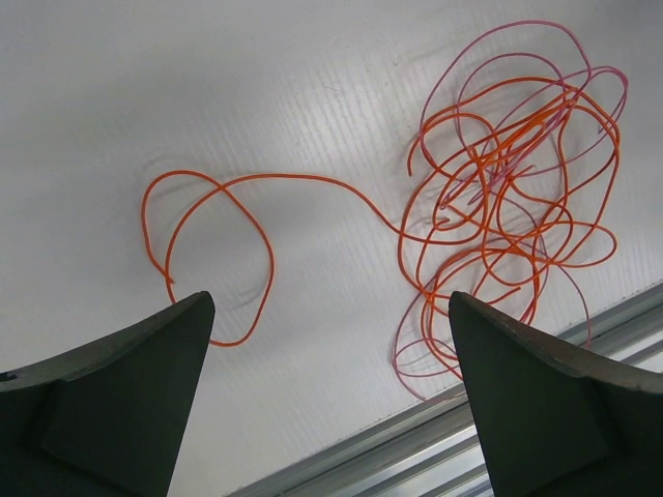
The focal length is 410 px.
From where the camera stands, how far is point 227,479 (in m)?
0.268

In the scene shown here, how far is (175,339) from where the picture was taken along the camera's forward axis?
0.379 ft

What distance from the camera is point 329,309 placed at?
0.815 ft

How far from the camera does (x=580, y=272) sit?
27.8 centimetres

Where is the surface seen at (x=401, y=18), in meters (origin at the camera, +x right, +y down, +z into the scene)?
(0.035, -0.124, 0.211)

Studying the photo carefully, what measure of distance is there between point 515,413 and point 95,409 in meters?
0.092

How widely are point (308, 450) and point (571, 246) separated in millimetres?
224

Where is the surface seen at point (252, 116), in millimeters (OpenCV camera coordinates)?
(-42, -72, 210)

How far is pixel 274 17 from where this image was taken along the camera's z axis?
0.653ft

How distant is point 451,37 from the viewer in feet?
0.716

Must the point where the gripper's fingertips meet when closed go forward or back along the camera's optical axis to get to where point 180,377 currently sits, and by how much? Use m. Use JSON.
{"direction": "back", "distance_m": 0.030}

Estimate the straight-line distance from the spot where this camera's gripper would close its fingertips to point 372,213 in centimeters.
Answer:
10.0

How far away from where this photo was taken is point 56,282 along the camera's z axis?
21.3cm

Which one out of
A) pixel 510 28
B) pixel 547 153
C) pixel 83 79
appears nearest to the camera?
pixel 83 79

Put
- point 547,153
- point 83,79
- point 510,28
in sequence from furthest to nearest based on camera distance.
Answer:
point 547,153
point 510,28
point 83,79

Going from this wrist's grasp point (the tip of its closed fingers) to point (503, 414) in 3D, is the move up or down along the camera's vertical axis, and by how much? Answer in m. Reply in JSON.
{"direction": "down", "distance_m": 0.024}

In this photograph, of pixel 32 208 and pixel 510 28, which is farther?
pixel 510 28

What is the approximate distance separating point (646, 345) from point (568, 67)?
219mm

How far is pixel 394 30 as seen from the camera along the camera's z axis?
212mm

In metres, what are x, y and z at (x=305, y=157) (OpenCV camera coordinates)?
(-0.016, -0.053, 0.221)

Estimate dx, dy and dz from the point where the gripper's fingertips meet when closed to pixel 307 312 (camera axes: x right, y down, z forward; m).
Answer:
(-0.014, 0.017, 0.097)

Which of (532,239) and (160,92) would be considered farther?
(532,239)

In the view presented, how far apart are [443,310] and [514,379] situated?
0.170 m

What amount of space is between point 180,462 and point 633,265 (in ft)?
1.103

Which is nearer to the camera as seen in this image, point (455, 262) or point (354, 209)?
point (354, 209)

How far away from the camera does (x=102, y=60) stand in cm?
19.0

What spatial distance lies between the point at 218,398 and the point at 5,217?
0.150 m
